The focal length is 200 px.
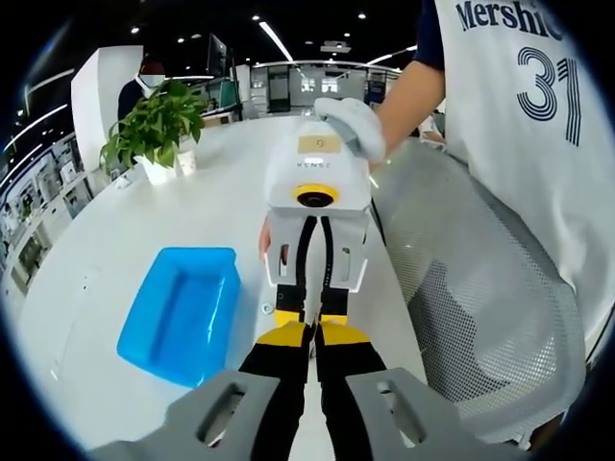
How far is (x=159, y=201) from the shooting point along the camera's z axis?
1.457 ft

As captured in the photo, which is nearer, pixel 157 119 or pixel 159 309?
pixel 159 309

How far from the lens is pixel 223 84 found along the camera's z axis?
1229mm

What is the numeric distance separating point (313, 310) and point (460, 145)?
11.85 inches

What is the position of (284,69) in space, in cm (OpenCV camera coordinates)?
(-72.7, -451.0, 428.5)

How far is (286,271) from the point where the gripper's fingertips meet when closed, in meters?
0.06

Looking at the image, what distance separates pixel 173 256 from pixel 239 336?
0.14m

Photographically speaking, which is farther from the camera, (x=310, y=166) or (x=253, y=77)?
(x=253, y=77)

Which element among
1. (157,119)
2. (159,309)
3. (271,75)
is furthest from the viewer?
(271,75)

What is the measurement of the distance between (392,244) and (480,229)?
156mm

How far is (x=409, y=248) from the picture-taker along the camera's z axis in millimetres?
292

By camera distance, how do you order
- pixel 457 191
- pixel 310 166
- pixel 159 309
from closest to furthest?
pixel 310 166
pixel 159 309
pixel 457 191

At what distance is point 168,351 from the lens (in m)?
0.16

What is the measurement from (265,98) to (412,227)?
6095 mm

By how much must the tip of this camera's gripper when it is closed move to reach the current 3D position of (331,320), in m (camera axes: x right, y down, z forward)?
(0.012, 0.010, 0.032)

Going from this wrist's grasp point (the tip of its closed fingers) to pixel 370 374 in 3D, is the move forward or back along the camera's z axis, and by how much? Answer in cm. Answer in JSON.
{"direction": "back", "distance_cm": 6.2}

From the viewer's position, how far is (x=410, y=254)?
0.28 metres

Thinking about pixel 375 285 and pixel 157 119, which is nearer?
pixel 375 285

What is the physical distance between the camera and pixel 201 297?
232 millimetres

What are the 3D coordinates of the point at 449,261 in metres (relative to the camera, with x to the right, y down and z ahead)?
(0.183, 0.039, 0.223)

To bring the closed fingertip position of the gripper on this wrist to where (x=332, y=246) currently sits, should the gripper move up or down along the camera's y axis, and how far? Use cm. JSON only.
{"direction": "up", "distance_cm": 4.7}

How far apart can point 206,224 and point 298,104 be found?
19.074 feet

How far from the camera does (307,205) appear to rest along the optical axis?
127 millimetres

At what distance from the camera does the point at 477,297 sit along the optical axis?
0.17 meters

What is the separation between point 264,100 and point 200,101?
558.7 cm

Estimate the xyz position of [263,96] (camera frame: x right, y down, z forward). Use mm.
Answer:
(-1357, -3889, 4785)

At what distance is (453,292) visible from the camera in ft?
0.66
